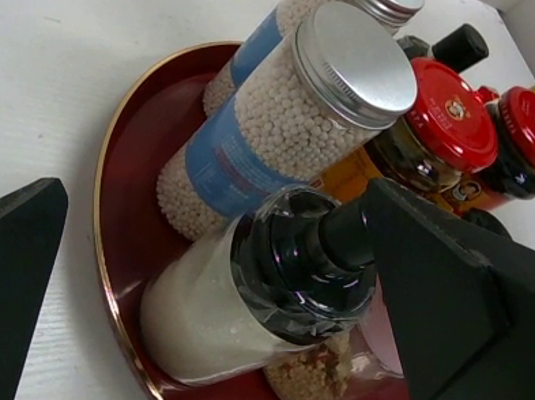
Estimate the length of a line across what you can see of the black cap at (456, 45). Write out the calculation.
Real span ≈ 2.3 cm
Edges: (448, 34), (470, 65)
Apparent span = √((470 − 448)² + (65 − 34)²) = 38 px
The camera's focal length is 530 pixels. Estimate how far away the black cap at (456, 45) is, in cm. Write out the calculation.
Distance = focal length × real span / apparent span = 530 × 2.3 / 38 = 32.1 cm
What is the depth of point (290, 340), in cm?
19.9
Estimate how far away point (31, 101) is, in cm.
30.1
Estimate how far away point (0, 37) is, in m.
0.312
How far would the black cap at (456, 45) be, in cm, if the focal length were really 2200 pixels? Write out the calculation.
Distance = focal length × real span / apparent span = 2200 × 2.3 / 38 = 133.2 cm
